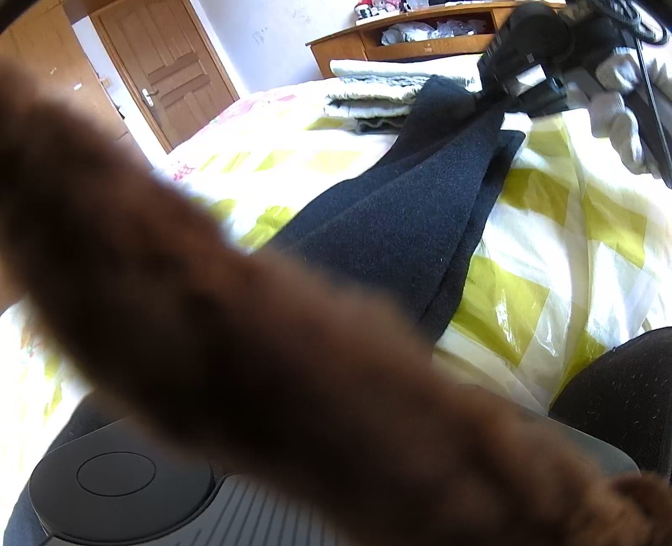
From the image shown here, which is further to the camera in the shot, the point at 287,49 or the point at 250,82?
the point at 250,82

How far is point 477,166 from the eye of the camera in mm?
185

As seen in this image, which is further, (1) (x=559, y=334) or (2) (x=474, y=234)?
(2) (x=474, y=234)

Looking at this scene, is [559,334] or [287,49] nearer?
[559,334]

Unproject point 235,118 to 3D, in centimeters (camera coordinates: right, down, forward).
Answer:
(-31.3, -52.1, 82.3)

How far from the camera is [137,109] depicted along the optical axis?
1836 millimetres

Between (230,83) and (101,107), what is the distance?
4.313ft

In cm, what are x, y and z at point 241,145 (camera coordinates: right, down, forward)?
(-17.6, -26.1, 51.3)

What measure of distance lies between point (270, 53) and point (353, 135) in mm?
2267

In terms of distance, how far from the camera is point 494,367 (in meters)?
0.14

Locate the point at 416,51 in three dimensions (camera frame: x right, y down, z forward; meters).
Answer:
(0.300, -0.904, 0.918)

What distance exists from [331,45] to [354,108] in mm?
1211

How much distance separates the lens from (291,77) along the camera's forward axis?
6.447 feet

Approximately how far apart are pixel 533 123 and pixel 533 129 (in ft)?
0.06

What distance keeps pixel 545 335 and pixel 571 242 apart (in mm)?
68

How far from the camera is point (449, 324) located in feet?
0.52

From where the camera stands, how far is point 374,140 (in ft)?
1.12

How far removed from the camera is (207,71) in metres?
2.11

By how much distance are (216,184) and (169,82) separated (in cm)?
248.1

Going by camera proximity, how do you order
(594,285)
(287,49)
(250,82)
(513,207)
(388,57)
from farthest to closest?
(250,82) → (287,49) → (388,57) → (513,207) → (594,285)

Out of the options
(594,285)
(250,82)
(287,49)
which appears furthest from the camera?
(250,82)

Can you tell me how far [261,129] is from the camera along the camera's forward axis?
555 mm

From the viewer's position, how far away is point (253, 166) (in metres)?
0.42
